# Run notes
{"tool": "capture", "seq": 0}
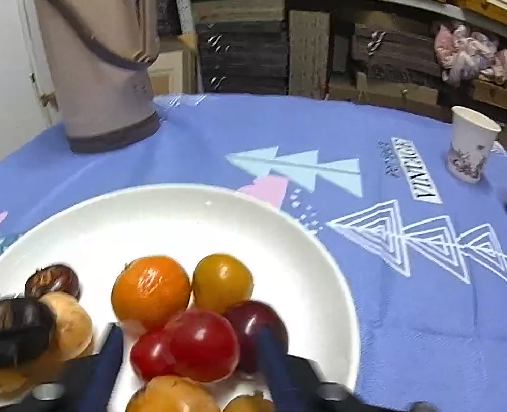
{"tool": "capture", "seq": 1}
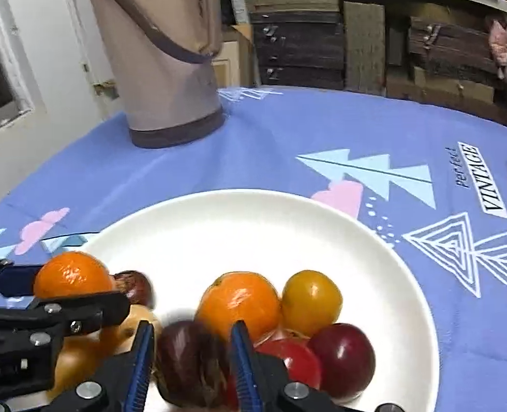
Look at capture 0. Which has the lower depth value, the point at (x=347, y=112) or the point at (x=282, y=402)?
When the point at (x=347, y=112) and the point at (x=282, y=402) are compared by distance to the camera, the closer is the point at (x=282, y=402).
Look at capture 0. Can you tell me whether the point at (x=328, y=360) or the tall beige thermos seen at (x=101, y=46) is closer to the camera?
Depth-wise, of the point at (x=328, y=360) and the tall beige thermos seen at (x=101, y=46), the nearer is the point at (x=328, y=360).
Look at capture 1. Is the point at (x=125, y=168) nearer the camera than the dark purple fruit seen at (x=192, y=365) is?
nope
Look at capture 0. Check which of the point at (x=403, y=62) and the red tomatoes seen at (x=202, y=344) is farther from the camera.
Between the point at (x=403, y=62) and the red tomatoes seen at (x=202, y=344), the more distant from the lens is the point at (x=403, y=62).
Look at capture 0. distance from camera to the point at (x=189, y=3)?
The point at (x=189, y=3) appears at a camera distance of 117.9 cm.
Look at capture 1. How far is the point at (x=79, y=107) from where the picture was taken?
The z-distance from the camera to the point at (x=79, y=107) is 130.8 cm.
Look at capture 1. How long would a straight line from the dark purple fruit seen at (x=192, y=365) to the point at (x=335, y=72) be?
In the real scene, the dark purple fruit seen at (x=192, y=365) and the point at (x=335, y=72) are separated by 135.3 cm, point to point.
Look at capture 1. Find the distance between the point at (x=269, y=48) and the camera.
From where the picture was taken, the point at (x=269, y=48) is about 128.0 cm away.
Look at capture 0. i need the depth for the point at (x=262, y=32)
The distance between the lens and the point at (x=262, y=32) is 120.1 cm.
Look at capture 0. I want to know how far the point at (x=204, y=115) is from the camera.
The distance between the lens and the point at (x=204, y=115) is 51.0 cm.
